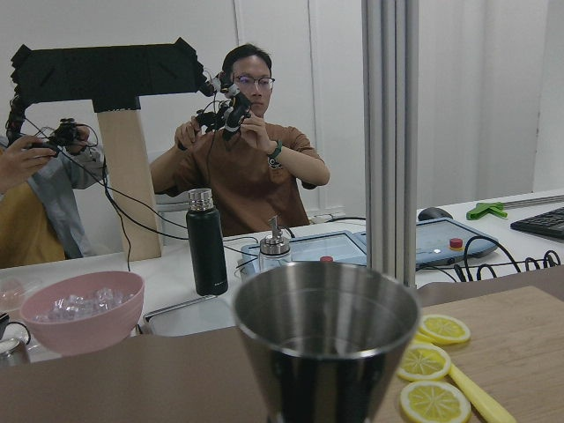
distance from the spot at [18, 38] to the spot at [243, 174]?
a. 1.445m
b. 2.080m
a
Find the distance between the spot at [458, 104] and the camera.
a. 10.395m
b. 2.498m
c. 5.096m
b
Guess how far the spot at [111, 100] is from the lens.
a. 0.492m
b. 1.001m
b
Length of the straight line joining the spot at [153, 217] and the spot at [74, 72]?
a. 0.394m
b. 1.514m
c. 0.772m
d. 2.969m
a
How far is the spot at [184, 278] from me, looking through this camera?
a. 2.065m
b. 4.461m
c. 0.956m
c
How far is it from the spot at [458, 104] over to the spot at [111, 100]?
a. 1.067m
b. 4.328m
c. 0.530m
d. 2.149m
d
